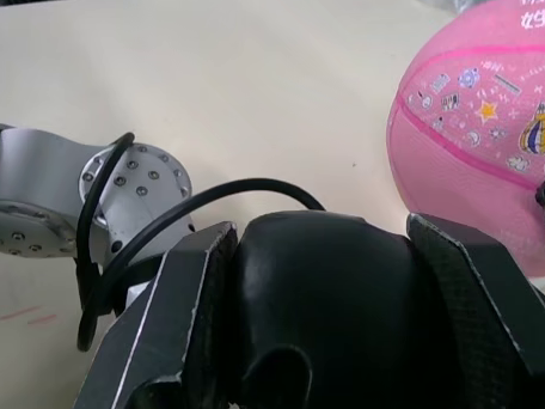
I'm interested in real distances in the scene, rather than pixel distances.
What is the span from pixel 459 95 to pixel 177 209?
156mm

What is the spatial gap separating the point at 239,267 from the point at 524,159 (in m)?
0.197

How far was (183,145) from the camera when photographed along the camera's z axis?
0.419 meters

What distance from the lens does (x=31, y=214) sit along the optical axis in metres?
0.221

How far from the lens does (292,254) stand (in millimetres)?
80

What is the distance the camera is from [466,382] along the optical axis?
0.070 meters

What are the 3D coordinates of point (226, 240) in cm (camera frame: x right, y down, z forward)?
(-0.9, 0.7, 9.0)

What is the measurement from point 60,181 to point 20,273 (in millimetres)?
111

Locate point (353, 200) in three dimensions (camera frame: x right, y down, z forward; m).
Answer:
(0.064, -0.003, 0.373)

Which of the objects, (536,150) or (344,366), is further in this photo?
(536,150)

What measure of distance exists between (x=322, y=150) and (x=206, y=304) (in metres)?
0.359

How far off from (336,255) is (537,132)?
0.188m

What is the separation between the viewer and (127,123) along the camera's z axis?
0.443 metres

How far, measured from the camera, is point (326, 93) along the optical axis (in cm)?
49.1

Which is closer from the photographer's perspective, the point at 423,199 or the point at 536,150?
the point at 536,150

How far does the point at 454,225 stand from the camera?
0.281ft

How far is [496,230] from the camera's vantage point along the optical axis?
0.832 feet

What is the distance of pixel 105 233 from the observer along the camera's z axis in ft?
0.733

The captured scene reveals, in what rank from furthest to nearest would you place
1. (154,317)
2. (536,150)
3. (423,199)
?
(423,199)
(536,150)
(154,317)

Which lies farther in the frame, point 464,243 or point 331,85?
point 331,85

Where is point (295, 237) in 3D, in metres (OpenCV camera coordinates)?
(0.004, 0.006, 0.084)

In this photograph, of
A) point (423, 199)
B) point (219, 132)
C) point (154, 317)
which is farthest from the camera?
point (219, 132)

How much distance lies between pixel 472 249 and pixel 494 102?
186 millimetres
